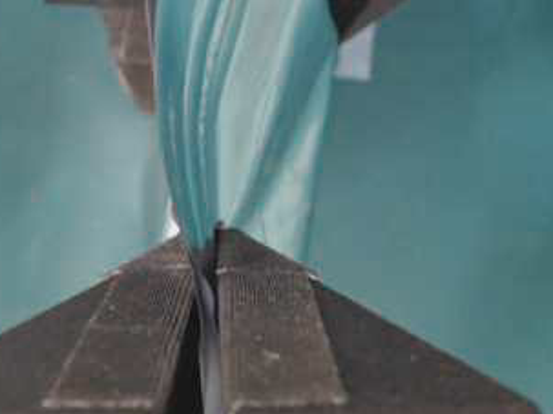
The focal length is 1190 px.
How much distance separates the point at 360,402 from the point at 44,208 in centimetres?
22.7

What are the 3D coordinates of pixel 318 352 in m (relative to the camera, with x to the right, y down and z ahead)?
(0.004, 0.013, 0.103)

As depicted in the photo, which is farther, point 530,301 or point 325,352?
point 530,301

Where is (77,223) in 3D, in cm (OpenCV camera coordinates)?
(-5.2, 0.4, 31.1)

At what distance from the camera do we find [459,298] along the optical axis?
1.111 feet

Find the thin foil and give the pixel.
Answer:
(247,39)

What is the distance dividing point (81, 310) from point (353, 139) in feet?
0.68

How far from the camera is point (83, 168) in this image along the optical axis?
0.31 m

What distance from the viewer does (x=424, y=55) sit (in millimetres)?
311

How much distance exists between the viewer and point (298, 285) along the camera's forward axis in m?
0.12

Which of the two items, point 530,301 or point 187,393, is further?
point 530,301

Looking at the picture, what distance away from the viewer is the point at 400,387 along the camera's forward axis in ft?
0.31

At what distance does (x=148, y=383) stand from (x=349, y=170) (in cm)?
22.4

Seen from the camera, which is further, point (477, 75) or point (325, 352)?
point (477, 75)

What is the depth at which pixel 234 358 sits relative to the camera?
105 mm

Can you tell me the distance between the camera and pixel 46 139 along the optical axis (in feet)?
0.99

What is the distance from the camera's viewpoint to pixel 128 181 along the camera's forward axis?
309 mm

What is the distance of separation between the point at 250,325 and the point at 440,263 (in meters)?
0.23
